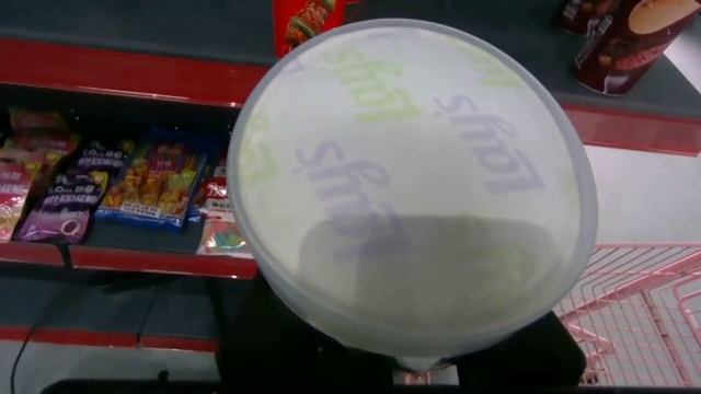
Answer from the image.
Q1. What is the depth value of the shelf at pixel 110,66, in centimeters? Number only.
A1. 34.2

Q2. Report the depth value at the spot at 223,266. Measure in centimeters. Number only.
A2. 66.7

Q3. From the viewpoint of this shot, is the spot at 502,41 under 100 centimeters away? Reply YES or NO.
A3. YES

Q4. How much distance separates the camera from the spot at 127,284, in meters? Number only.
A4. 0.973

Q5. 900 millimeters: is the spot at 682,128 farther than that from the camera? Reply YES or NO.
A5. NO

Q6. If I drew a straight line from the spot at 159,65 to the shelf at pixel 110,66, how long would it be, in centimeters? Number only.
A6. 4.8

